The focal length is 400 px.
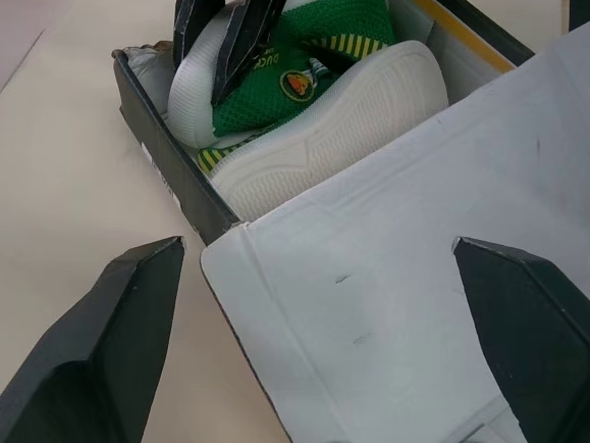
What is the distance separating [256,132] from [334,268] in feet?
0.320

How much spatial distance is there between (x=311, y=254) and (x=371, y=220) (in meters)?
0.025

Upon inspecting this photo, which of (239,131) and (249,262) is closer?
(249,262)

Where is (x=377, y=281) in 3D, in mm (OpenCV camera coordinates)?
(28, 20, 137)

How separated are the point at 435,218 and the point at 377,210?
0.072 feet

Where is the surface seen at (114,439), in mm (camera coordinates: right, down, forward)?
(-31, 37, 66)

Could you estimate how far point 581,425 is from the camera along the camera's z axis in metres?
0.063

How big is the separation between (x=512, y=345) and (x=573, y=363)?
0.049ft

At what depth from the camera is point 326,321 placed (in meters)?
0.130

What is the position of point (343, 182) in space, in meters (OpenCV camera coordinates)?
(0.017, -0.014, 0.143)

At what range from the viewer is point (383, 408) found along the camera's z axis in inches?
4.96

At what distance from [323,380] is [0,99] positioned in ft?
0.887

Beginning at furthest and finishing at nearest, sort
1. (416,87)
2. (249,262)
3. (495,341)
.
(416,87)
(249,262)
(495,341)

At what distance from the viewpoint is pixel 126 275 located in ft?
0.237

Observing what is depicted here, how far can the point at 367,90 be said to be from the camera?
0.179 metres

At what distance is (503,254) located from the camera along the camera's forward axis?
8.3cm

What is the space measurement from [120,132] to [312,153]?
0.132 m

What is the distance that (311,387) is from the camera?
12.7 centimetres

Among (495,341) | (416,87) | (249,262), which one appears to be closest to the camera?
(495,341)

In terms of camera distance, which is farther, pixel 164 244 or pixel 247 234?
pixel 247 234

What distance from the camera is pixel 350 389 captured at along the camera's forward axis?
0.127 metres

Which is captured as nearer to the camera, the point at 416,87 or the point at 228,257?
the point at 228,257

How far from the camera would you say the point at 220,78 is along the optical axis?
18.6 cm
